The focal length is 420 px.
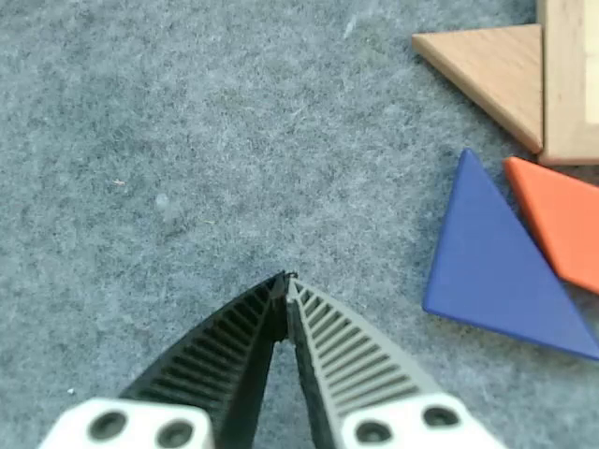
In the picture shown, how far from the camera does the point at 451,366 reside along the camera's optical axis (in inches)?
4.92

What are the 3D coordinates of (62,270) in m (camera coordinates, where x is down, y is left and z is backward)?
(0.017, 0.089, -0.159)

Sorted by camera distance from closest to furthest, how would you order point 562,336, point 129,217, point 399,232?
1. point 562,336
2. point 399,232
3. point 129,217

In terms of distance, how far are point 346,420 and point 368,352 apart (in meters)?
0.023

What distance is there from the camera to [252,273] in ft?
0.462

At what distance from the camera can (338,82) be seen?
0.449 feet

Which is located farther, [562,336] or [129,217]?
[129,217]

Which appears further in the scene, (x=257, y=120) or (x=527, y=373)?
(x=257, y=120)

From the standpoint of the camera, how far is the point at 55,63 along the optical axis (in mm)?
164

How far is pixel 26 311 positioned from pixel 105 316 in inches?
1.37

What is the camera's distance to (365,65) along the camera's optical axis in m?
0.135

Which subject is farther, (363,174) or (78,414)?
(363,174)

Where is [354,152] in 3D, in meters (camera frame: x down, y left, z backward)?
(-0.023, -0.017, -0.135)

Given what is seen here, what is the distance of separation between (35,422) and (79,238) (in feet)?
0.234

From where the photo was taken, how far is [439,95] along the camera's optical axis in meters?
0.130

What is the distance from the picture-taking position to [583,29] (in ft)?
0.371

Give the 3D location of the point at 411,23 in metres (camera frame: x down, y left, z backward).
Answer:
(-0.063, -0.035, -0.132)

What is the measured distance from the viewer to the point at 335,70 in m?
0.137

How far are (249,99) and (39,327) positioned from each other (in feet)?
0.380

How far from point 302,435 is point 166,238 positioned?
79mm

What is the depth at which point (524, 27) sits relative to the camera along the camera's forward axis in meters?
0.117

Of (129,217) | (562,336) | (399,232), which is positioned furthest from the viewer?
(129,217)

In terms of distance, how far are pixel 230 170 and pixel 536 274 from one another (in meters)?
0.097
